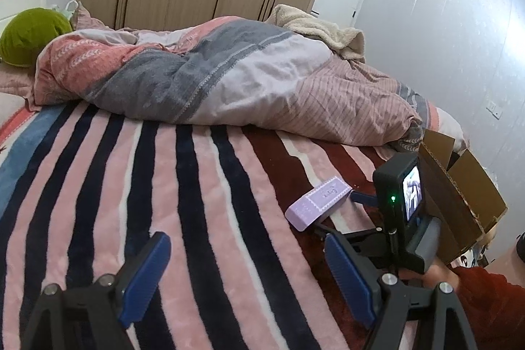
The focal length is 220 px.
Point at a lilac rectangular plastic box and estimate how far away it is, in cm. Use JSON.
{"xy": [324, 198], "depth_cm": 29.3}
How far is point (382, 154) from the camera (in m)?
0.515
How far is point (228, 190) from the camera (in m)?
0.298
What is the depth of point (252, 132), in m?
0.433
